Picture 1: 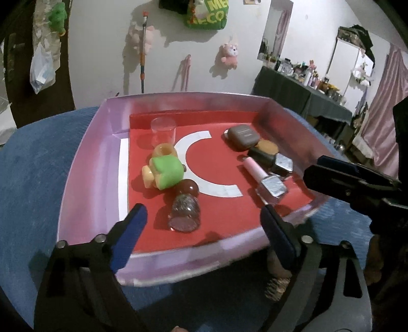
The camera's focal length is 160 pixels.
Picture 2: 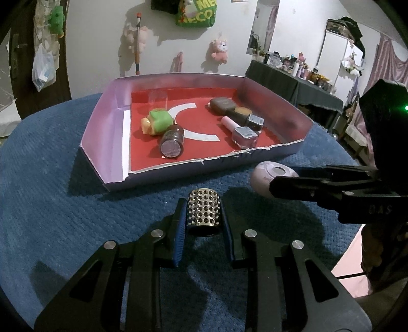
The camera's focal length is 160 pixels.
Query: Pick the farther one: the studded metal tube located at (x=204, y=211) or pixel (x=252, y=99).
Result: pixel (x=252, y=99)
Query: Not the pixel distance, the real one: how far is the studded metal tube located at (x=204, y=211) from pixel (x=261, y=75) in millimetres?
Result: approximately 1616 mm
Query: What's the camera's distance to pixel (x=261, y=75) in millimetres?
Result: approximately 1310 mm
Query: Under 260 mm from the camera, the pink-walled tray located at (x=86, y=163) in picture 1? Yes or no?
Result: yes
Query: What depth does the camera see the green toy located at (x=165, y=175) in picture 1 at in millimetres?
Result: approximately 160 mm
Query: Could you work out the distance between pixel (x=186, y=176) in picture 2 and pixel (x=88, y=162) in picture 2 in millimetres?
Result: approximately 139 mm
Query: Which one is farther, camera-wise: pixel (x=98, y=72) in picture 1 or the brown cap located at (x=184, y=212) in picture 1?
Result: pixel (x=98, y=72) in picture 1
